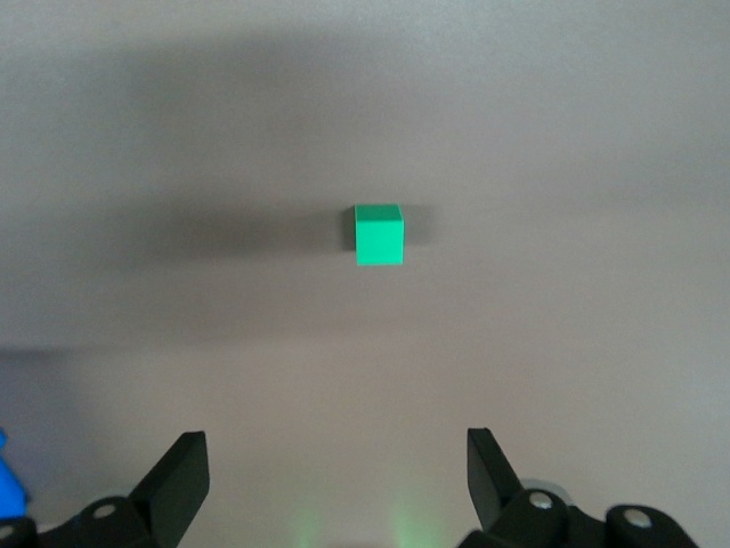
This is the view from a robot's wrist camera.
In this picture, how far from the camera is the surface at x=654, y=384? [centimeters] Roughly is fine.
46 cm

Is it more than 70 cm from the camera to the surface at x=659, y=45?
no

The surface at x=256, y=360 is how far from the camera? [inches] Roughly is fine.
17 in

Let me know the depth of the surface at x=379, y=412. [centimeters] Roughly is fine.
47 cm

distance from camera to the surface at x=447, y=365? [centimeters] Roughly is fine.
44 cm

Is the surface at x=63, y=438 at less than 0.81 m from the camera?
yes

